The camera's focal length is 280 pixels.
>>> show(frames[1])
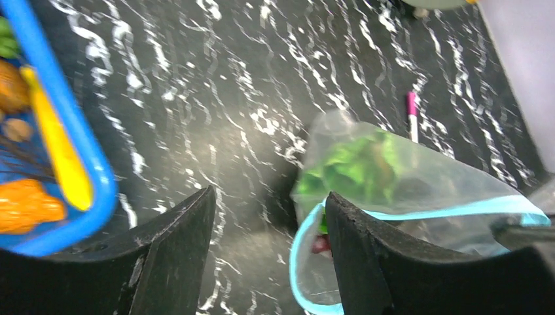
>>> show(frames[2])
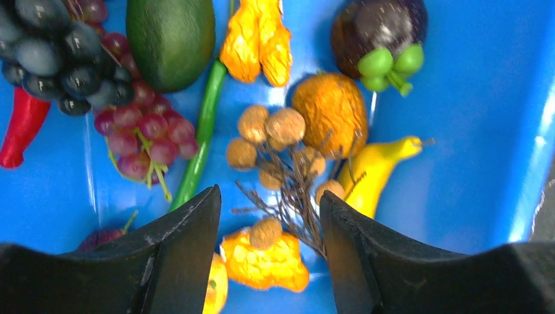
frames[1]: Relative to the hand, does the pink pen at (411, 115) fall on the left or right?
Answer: Right
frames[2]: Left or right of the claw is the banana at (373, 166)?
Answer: Right
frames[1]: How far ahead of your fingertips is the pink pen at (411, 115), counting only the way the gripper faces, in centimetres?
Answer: 30.4 cm
